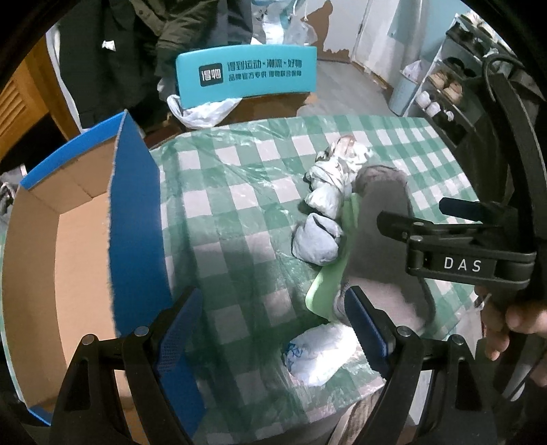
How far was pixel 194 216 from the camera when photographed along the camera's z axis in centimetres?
22.5

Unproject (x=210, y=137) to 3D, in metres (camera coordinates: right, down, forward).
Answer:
(-0.090, -0.136, 0.273)

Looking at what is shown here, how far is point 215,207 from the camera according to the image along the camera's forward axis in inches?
9.35

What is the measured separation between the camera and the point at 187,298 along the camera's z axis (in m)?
0.093

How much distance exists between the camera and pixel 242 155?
0.277 metres

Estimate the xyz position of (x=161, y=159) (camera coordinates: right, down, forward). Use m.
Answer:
(-0.157, -0.101, 0.256)

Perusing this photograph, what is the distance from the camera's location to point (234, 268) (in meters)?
0.214

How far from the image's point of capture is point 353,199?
0.242 metres

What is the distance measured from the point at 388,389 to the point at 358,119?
0.403 m

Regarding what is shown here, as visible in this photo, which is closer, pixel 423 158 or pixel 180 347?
pixel 180 347

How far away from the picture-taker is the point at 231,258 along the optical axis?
0.218 meters

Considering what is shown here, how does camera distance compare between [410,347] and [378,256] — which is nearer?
[410,347]

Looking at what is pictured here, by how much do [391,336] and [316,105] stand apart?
1.131m

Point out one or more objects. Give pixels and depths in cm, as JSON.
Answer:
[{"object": "green-checked plastic tablecloth", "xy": [239, 191], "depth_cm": 25.5}]

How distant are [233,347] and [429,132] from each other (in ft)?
1.864

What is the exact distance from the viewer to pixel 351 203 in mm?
242

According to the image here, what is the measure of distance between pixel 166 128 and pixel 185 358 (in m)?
0.700

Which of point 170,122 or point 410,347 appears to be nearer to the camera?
point 410,347
